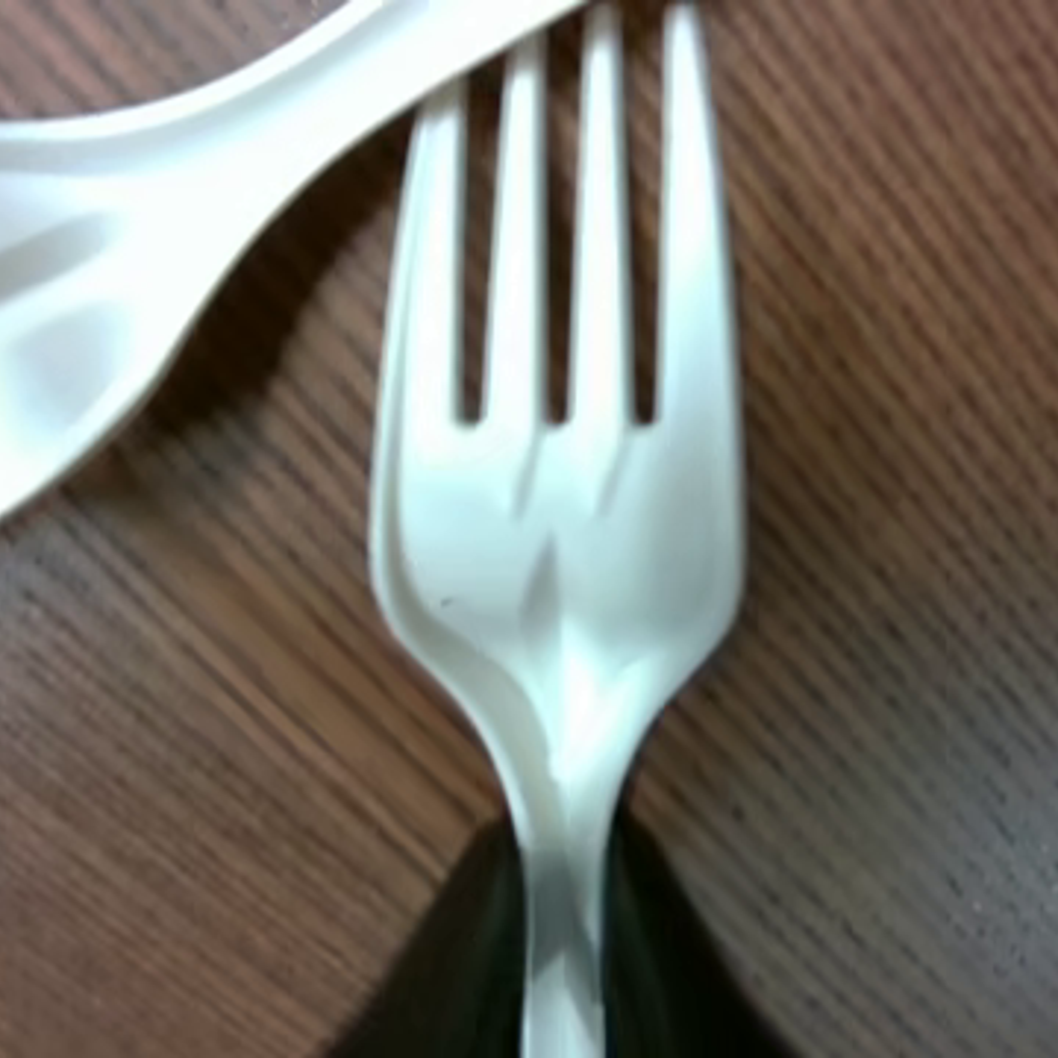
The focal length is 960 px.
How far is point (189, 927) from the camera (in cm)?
10.5
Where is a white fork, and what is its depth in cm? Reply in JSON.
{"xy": [553, 530], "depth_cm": 8.1}
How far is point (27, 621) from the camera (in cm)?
9.4
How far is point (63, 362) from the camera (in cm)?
7.4
